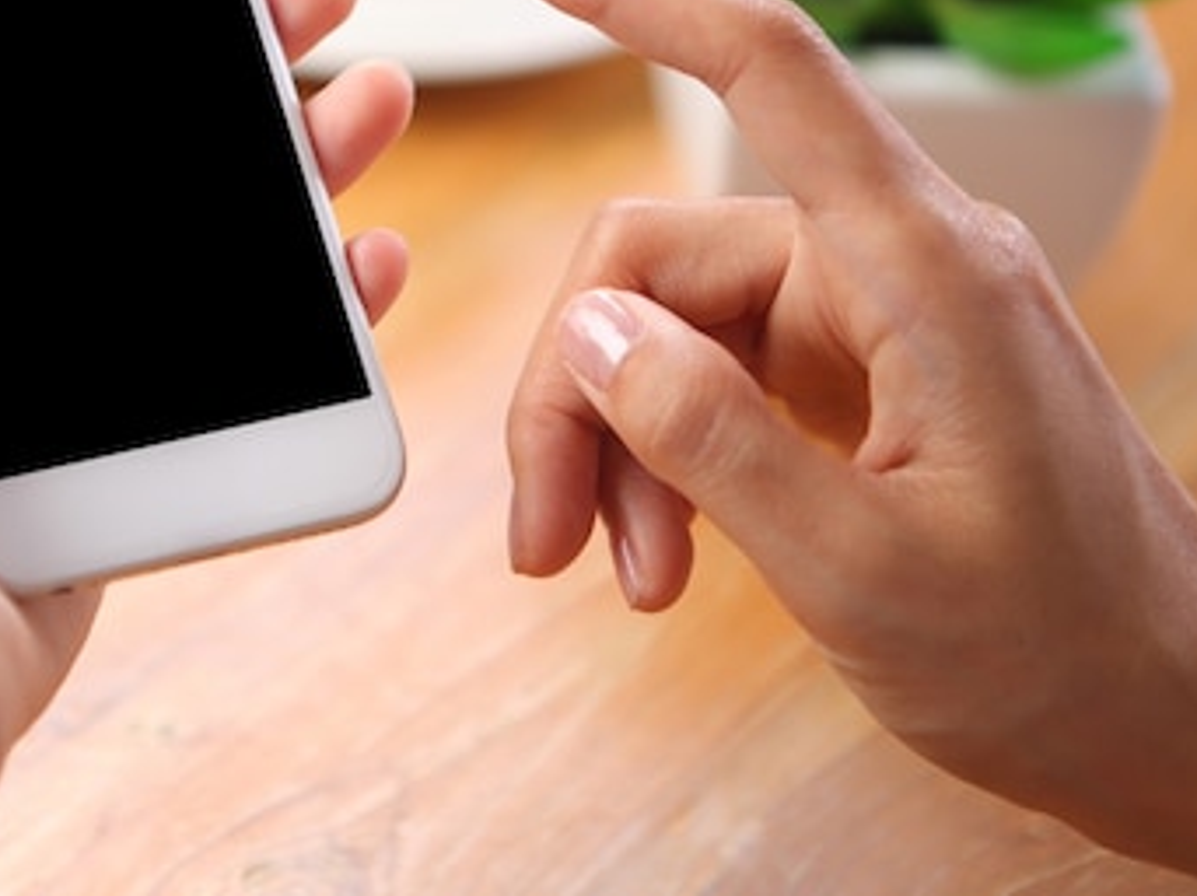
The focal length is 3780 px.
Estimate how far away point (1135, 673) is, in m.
0.55
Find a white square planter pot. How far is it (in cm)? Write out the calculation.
Position in the image: (967, 127)
Edge pixels: (652, 75), (1149, 159)
Size in pixels = sqrt((1149 - 652)^2 + (159 - 75)^2) = 504 px
Real size ≈ 8.8 cm
Distance = focal length * real size / size in pixels = 3780 * 8.8 / 504 = 66.0 cm
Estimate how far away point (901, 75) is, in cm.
65.5
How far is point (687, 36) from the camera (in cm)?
56.0
